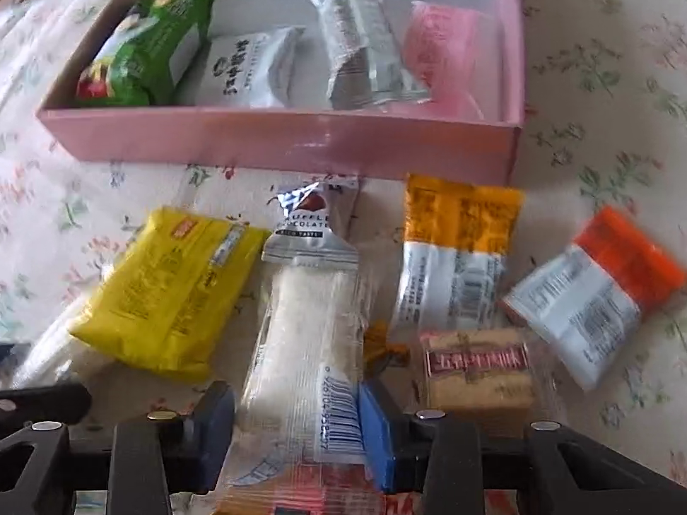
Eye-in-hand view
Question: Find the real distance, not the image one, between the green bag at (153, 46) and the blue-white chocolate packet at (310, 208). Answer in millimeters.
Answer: Roughly 140 mm.

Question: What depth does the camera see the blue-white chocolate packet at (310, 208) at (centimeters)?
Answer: Roughly 22.1 cm.

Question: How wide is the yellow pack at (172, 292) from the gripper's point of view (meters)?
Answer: Roughly 0.054 m.

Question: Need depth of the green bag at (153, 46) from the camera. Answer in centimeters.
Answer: Roughly 27.0 cm.

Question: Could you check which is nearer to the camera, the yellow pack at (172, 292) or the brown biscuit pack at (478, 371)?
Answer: The brown biscuit pack.

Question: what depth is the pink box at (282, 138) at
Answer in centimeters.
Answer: Roughly 23.5 cm.

